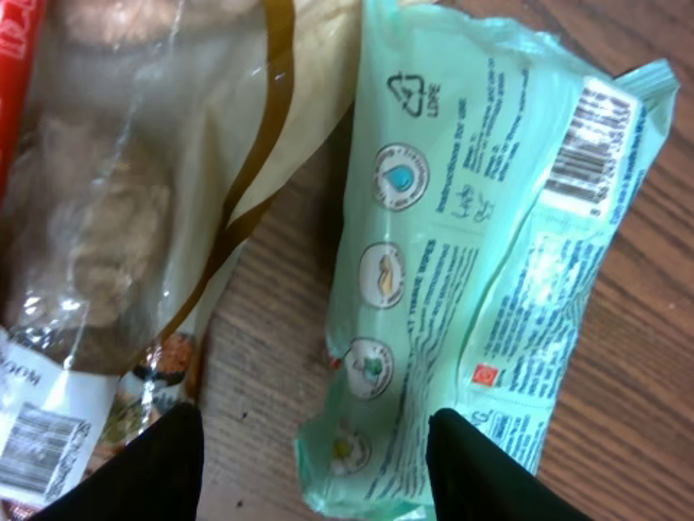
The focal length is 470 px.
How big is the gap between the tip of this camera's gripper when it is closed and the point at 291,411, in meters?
0.045

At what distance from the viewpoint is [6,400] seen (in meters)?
0.096

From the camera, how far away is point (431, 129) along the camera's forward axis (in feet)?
0.308

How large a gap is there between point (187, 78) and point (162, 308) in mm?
50

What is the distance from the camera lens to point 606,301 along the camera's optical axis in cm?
14.0

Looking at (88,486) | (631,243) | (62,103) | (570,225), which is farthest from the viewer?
(631,243)

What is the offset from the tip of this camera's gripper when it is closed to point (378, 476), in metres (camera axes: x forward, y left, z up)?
(0.007, -0.012, -0.012)

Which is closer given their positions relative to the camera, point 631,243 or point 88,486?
point 88,486

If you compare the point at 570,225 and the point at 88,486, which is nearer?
the point at 88,486

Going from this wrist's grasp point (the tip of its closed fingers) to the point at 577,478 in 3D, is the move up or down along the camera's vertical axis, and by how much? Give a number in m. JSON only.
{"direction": "down", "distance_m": 0.035}

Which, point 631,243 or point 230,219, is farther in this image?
point 631,243

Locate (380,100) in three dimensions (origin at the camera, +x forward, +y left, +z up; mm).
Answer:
(93, -7, 32)

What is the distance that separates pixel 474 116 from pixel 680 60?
2.89 inches

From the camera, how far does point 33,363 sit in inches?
3.76

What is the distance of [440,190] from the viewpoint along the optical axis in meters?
0.097

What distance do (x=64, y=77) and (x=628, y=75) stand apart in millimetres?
133

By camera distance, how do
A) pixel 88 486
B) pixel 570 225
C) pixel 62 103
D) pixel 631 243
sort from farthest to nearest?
pixel 631 243 > pixel 570 225 > pixel 62 103 > pixel 88 486

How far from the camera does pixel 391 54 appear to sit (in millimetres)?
94

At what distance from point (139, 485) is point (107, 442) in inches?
2.09

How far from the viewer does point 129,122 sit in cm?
9.2

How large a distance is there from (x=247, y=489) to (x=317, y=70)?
0.121 metres

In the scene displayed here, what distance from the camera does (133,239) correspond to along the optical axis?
0.097 meters

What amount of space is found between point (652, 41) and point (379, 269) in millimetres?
98

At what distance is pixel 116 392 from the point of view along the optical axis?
0.104 metres

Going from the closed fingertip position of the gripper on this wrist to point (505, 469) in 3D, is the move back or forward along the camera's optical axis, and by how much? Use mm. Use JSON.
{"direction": "back", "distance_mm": 27}

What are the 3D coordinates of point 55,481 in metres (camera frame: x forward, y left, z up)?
(0.103, 0.067, -0.051)

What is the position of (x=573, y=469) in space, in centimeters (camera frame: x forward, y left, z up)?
(15.2, -7.2, -6.6)
